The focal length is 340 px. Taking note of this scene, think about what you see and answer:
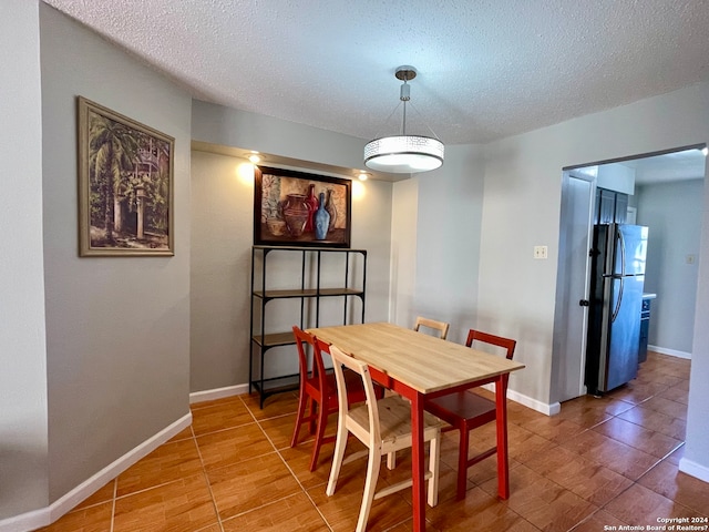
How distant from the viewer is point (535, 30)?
5.41 feet

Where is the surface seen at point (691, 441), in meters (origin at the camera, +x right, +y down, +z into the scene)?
(2.12, 1.10, 2.15)

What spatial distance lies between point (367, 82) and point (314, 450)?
7.79 feet

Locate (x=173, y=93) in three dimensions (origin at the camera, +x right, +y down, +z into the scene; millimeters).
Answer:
(-1230, -1169, 2324)

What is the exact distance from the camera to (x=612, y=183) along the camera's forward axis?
3.49m

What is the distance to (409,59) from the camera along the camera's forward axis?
1924 mm

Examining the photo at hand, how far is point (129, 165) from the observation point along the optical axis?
2.00 meters

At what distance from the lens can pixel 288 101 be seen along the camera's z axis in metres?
2.55

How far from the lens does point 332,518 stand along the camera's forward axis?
1.73m

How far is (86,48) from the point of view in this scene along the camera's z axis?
69.2 inches

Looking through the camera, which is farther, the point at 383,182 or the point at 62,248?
the point at 383,182

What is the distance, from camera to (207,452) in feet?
7.45

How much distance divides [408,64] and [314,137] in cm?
130

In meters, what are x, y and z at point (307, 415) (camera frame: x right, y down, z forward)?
(-0.39, 1.22, 2.80)

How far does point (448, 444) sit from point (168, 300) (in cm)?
220

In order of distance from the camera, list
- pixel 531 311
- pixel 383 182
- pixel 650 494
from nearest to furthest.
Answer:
1. pixel 650 494
2. pixel 531 311
3. pixel 383 182

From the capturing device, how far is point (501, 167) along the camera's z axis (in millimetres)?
3336

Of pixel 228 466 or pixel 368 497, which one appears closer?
pixel 368 497

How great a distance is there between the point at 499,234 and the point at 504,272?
376 millimetres

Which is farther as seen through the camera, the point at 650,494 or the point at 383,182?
the point at 383,182

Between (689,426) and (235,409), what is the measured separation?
10.5 ft

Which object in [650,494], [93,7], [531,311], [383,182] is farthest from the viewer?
[383,182]

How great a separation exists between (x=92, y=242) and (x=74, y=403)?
33.2 inches
